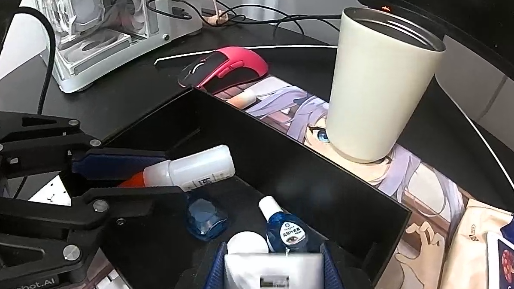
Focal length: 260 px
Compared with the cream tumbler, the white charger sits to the left in the photo.
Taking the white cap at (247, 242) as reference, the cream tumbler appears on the right side in the photo.
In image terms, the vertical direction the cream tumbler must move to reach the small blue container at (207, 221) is down.
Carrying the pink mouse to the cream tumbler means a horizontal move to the right in the frame.
